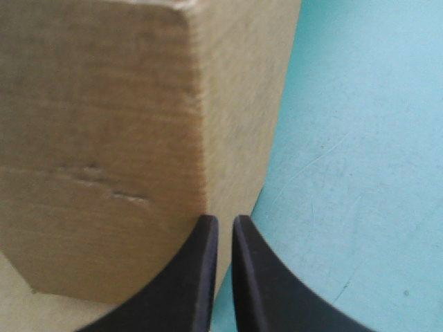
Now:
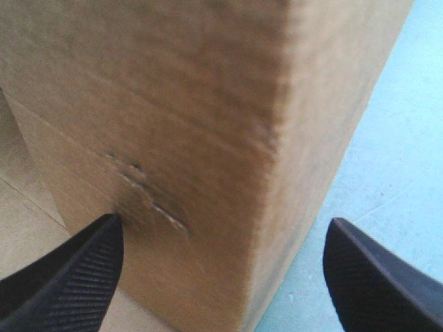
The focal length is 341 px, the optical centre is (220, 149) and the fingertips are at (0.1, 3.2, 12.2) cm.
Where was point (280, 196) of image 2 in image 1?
[212, 144]
